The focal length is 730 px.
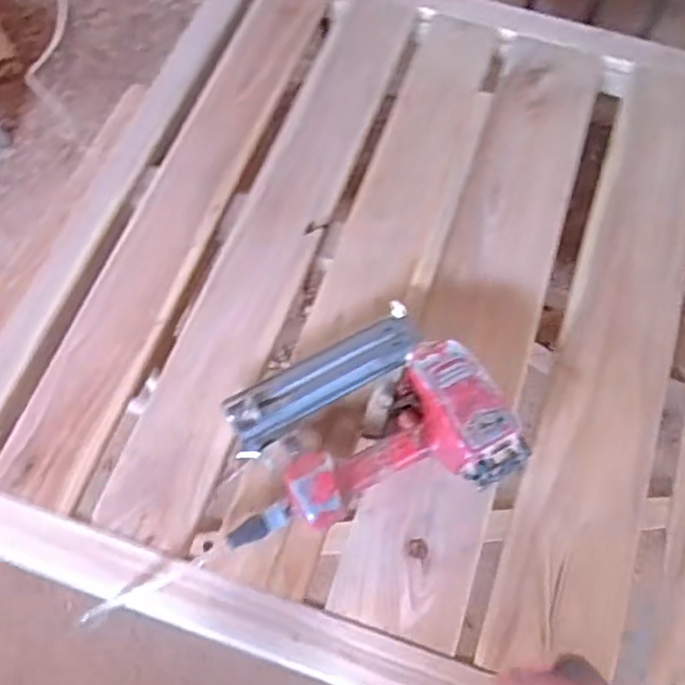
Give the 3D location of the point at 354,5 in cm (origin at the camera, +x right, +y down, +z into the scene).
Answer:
(1.8, -52.3, 113.0)

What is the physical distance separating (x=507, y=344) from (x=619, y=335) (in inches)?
5.72

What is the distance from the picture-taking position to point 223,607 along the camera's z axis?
73.2 cm

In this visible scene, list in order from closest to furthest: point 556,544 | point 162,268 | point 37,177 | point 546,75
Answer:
1. point 556,544
2. point 162,268
3. point 546,75
4. point 37,177

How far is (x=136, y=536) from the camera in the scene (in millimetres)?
766

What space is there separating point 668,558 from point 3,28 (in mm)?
1955

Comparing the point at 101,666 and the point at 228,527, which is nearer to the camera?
the point at 228,527

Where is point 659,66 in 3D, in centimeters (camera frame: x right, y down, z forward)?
(46.5, -40.4, 106.9)

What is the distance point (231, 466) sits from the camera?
0.804 meters

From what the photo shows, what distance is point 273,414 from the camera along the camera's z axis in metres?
0.788

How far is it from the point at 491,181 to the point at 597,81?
26.5cm

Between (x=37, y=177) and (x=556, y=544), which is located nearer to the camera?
(x=556, y=544)

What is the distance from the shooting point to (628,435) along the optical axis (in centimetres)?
83.2

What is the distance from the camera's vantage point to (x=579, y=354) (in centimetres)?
87.6

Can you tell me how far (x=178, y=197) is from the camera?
951 mm

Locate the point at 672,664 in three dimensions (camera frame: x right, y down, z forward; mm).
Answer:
(332, 323, 733)

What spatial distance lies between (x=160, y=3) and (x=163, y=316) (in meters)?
1.297

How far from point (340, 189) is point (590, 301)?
35.0cm

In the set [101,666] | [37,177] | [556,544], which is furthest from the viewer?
[37,177]

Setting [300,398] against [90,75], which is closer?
[300,398]

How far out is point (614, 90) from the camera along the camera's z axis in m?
1.058

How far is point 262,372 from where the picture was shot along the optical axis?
86.1 centimetres

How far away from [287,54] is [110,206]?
1.145 feet
